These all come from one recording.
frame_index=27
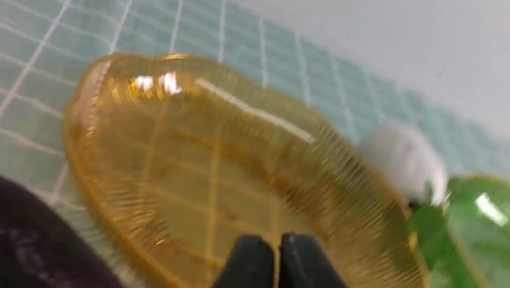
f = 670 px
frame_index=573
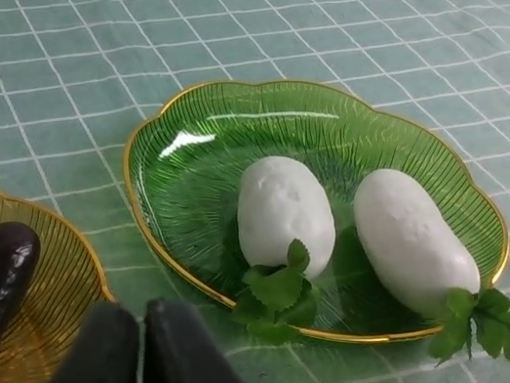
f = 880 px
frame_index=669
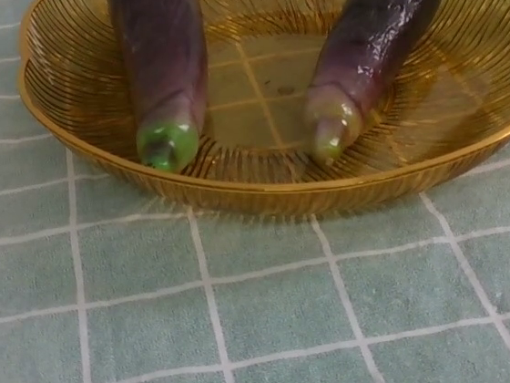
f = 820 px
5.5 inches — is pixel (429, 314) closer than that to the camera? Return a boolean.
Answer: False
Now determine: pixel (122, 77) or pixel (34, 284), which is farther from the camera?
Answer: pixel (122, 77)
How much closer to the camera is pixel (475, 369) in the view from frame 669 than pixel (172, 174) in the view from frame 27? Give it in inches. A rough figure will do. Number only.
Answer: 7
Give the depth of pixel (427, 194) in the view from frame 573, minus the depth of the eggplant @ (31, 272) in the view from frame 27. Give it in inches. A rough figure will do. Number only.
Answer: 12
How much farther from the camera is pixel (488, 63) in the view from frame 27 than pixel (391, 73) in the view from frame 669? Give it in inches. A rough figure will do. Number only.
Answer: 17
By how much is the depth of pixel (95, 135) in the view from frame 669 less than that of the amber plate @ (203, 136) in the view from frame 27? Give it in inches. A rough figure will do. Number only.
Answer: 5
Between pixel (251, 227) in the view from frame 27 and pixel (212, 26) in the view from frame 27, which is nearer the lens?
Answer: pixel (251, 227) in the view from frame 27
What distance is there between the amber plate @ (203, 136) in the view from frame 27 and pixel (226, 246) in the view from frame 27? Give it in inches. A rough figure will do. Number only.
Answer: 4
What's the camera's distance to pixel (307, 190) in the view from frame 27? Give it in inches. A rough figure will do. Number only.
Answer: 20
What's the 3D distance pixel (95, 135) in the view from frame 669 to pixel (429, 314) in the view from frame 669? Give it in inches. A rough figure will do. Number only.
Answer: 7
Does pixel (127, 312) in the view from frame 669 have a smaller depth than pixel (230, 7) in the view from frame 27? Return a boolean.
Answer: True
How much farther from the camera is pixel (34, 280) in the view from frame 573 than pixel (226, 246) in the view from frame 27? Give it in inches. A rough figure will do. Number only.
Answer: 4
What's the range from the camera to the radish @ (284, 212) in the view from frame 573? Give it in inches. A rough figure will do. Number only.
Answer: 21
